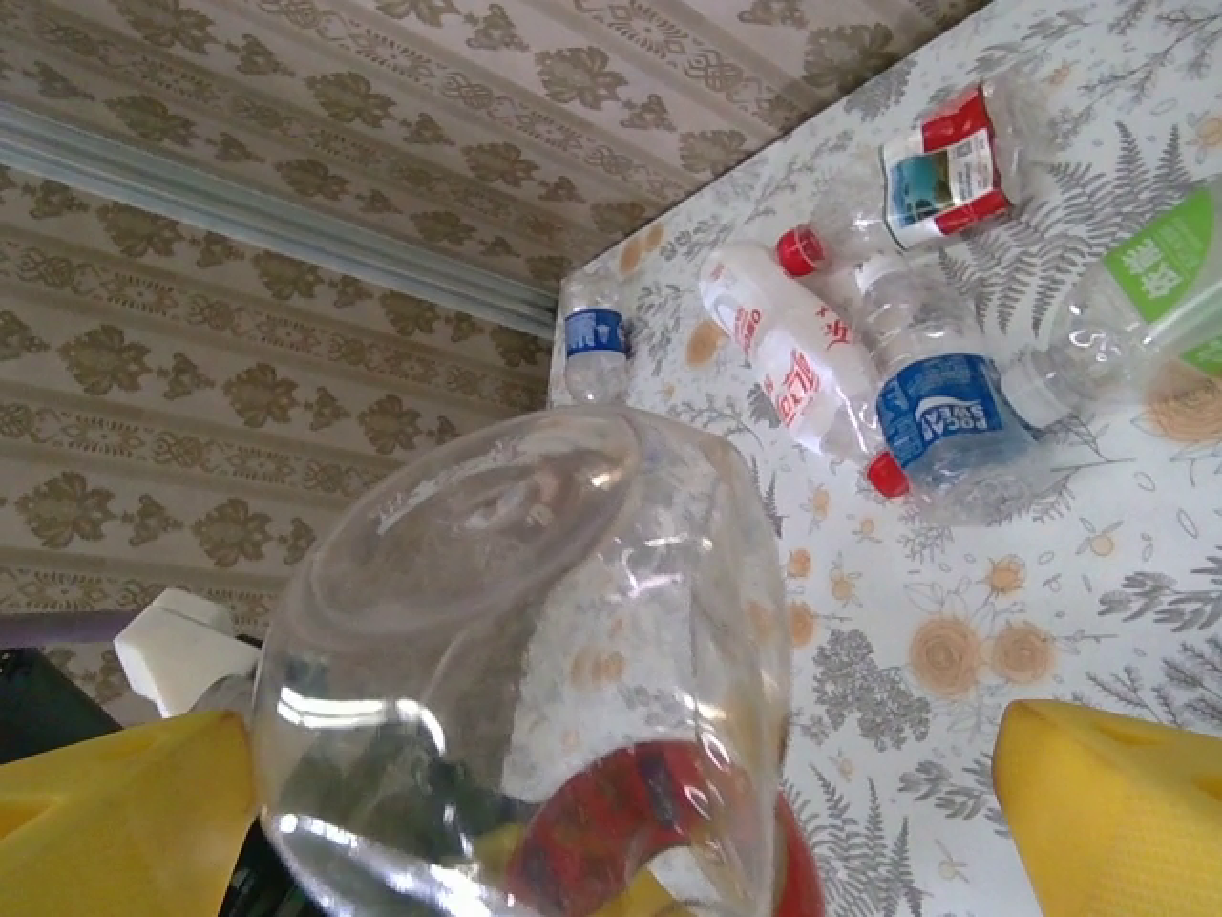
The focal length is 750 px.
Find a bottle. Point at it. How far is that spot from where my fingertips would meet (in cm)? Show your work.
Where the fingertips would meet: at (626, 742), depth ≈ 9.3 cm
Bottle: at (1135, 333), depth ≈ 29.8 cm
Forward = object depth − fingertip depth = 29.8 − 9.3 = 20.5 cm
Right of the fingertips ≈ 20.8 cm
Down from the fingertips ≈ -8.6 cm
Total distance = √(forward² + right² + down²) = √(20.5² + 20.8² + (-8.6)²) = 30.4 cm
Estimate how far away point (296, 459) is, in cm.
76.7
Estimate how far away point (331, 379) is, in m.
0.798
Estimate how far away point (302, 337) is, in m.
0.787
